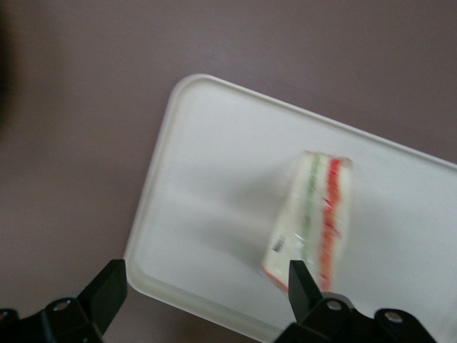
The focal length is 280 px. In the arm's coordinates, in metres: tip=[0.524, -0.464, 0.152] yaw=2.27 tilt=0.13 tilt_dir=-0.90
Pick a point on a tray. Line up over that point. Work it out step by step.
Tray: at (215, 157)
Where the gripper would land: (235, 200)
Error right in the picture ≈ -0.023 m
Error up in the picture ≈ 0.048 m
Picture right, in the arm's axes = (cos(yaw), sin(yaw)) = (cos(2.27), sin(2.27)) = (-0.644, 0.765)
Picture up, in the arm's axes = (-sin(yaw), cos(yaw)) = (-0.765, -0.644)
Move = error right * picture right + error up * picture up = -0.023 * (-0.644, 0.765) + 0.048 * (-0.765, -0.644) = (-0.022, -0.049) m
Target = tip + move = (0.524, -0.464) + (-0.022, -0.049) = (0.502, -0.513) m
Length of the move = sqrt((-0.022)^2 + (-0.049)^2) = 0.054 m
Lined up before moving (within 0.02 m)? 0.054 >= 0.02, so no
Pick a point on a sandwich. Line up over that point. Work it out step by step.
Sandwich: at (314, 215)
Where the gripper would land: (235, 200)
Error right in the picture ≈ 0.086 m
Error up in the picture ≈ -0.015 m
Picture right, in the arm's axes = (cos(yaw), sin(yaw)) = (cos(2.27), sin(2.27)) = (-0.644, 0.765)
Picture up, in the arm's axes = (-sin(yaw), cos(yaw)) = (-0.765, -0.644)
Move = error right * picture right + error up * picture up = 0.086 * (-0.644, 0.765) + (-0.015) * (-0.765, -0.644) = (-0.044, 0.075) m
Target = tip + move = (0.524, -0.464) + (-0.044, 0.075) = (0.480, -0.389) m
Length of the move = sqrt((-0.044)^2 + 0.075^2) = 0.087 m
Lined up before moving (within 0.02 m)? 0.087 >= 0.02, so no
